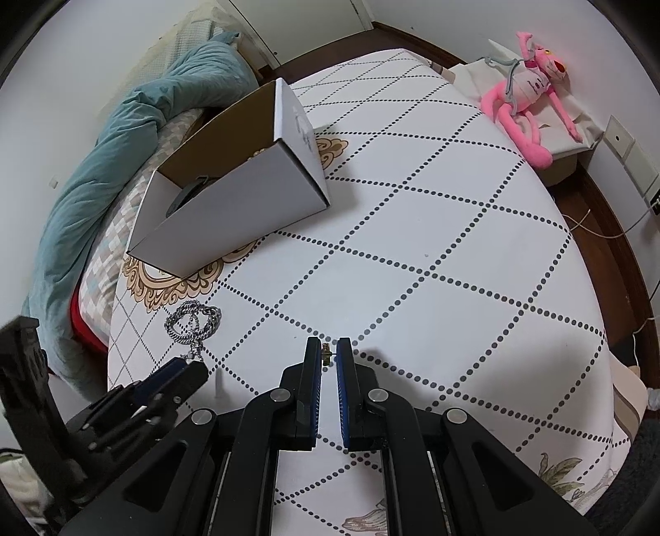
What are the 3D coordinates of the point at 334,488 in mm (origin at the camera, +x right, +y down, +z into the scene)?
(4, 127, 117)

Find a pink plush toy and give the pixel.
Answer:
[523, 99]

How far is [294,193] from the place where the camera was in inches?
6.57

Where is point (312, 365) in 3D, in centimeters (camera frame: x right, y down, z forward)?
(-0.5, 3.1, 9.0)

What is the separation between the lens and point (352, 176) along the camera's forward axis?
0.622 ft

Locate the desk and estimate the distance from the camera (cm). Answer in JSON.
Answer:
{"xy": [433, 267], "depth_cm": 14.1}

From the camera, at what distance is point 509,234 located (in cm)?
12.5

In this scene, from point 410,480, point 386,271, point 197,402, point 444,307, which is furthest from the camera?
point 197,402

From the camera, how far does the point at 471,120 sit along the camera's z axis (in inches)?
6.27

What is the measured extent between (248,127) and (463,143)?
0.20m

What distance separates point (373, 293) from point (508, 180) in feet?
0.41

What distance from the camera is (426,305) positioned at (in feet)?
0.44

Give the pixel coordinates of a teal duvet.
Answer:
[95, 177]

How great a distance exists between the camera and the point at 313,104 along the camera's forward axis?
0.842 ft

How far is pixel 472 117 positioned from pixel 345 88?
163 mm

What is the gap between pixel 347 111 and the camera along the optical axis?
22.5 cm

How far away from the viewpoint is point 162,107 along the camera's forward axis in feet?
1.74

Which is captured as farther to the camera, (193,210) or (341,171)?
(341,171)

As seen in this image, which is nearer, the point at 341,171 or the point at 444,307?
the point at 444,307

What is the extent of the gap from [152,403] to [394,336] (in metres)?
0.16
